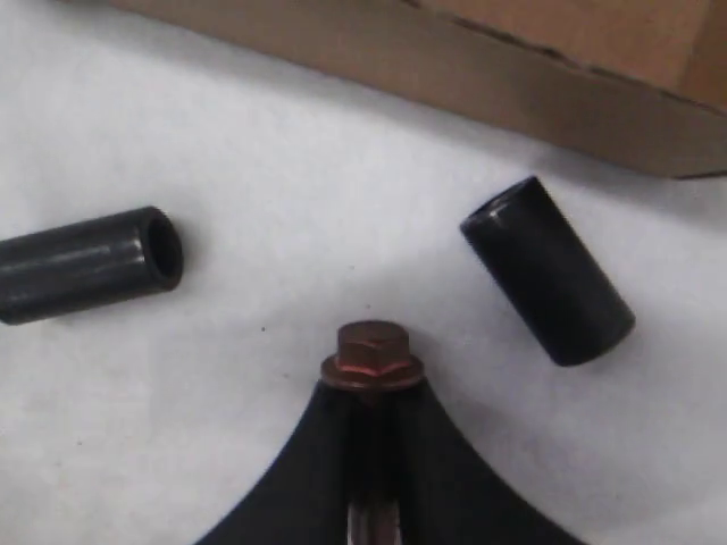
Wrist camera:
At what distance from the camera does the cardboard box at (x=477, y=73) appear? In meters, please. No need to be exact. 0.09 meters
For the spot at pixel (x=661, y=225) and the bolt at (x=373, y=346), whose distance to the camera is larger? the spot at pixel (x=661, y=225)
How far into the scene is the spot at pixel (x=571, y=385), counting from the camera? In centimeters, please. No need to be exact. 13 centimeters
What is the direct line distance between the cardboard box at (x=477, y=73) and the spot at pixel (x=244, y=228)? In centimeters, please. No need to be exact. 6 centimeters
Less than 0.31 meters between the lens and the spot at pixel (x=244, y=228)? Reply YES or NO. YES
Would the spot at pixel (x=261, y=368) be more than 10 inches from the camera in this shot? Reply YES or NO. NO
